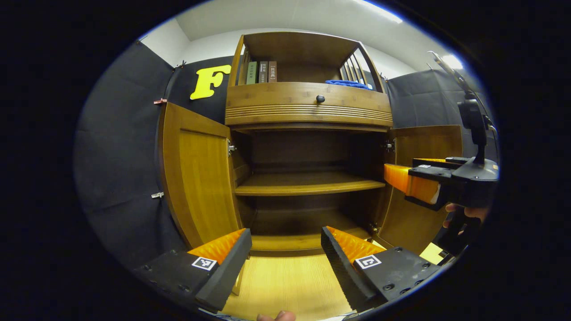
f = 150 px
Q1. Check whether the distance from the camera to the point at (287,92) exceeds 20 cm. Reply YES or NO.
A1. YES.

Q2. Please give distance of the point at (275,167) from the point at (352,115). (Unit: centimeters) Round it.
A2. Looks like 49 cm.

Q3. I want to know how far the point at (346,72) is from the point at (287,92). (Unit: centimeters) Round it.
A3. Straight line: 60 cm.

Q4. Tell me how far it is between the point at (301,215) and the point at (311,152). (Unit: centimeters) Round it.
A4. About 40 cm apart.

Q5. Let me know the depth of the point at (301,215). (Unit: centimeters) Round it.
A5. It's 75 cm away.

Q6. farther from camera: the point at (346,72) than the point at (188,212)? Reply YES or NO.
A6. YES.

